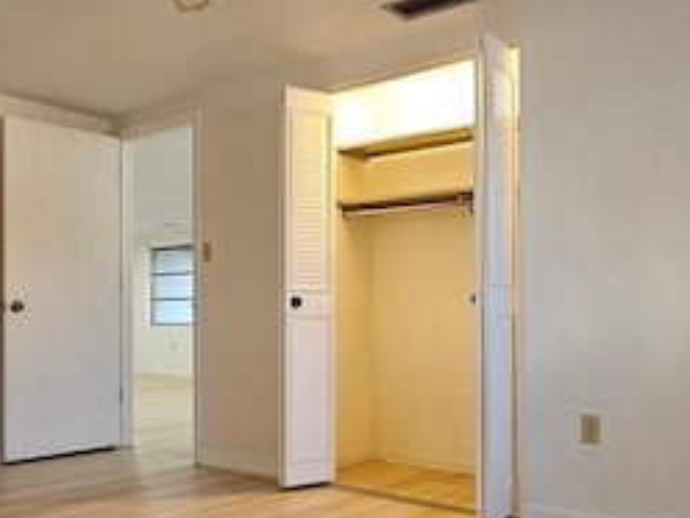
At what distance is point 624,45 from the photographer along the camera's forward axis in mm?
2877

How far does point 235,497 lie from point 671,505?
1.95 m

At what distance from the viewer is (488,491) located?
281 centimetres

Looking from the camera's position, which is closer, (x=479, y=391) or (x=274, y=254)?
(x=479, y=391)

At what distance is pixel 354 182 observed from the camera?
4.24 meters

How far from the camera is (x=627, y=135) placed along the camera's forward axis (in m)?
2.83

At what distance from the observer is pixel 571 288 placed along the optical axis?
2896 mm

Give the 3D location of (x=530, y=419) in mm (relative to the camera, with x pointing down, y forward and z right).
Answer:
(695, 2953, 788)

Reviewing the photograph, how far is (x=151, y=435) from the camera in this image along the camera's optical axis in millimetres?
5157

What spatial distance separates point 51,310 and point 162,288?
6569mm

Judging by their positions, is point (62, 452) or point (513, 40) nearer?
point (513, 40)

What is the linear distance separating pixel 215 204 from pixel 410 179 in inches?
46.3

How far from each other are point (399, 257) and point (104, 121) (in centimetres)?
235

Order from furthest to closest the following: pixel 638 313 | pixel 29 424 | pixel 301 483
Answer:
pixel 29 424, pixel 301 483, pixel 638 313

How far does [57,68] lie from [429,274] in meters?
2.39

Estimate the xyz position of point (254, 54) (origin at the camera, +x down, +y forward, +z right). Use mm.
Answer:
(-1069, 3784, -488)

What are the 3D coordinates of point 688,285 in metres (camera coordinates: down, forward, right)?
(0.11, 2.65, 1.28)

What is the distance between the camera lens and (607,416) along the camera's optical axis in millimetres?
2767

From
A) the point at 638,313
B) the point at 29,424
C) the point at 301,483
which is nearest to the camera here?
the point at 638,313

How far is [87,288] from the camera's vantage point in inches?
181

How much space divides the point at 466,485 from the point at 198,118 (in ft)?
8.76

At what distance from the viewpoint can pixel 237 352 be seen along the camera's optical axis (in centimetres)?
406
